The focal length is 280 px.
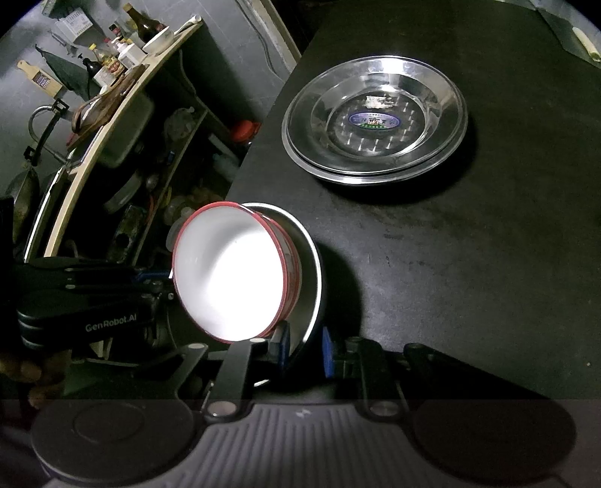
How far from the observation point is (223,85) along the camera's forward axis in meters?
1.012

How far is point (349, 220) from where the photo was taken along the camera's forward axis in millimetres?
215

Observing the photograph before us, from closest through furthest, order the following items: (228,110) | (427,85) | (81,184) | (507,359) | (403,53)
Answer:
(507,359) < (427,85) < (403,53) < (81,184) < (228,110)

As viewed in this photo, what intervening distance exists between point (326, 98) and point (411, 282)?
194mm

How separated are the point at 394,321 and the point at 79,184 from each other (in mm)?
786

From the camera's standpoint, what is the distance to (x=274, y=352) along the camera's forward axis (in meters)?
0.102

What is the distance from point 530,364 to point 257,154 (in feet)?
1.016

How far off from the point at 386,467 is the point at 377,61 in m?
0.306

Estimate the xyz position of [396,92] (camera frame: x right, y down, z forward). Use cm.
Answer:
(8.9, -16.5, 22.3)

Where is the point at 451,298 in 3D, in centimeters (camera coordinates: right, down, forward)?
(9.9, 2.5, 16.9)

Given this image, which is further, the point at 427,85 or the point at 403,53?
the point at 403,53

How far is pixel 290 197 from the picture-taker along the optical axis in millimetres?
244

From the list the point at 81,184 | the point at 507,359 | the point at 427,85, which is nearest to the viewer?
the point at 507,359

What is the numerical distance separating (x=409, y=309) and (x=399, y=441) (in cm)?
14.4

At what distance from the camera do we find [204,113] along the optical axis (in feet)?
3.409

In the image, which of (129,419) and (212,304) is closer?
(129,419)

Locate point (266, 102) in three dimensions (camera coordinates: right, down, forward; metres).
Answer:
(-0.173, -0.713, 1.091)

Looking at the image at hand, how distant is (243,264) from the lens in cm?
17.1

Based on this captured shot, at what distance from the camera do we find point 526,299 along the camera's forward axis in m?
0.146

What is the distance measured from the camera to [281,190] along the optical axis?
25.0cm

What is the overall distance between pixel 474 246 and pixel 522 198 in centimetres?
6.3

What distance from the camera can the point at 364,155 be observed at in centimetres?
21.8

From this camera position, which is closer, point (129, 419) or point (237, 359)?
point (129, 419)
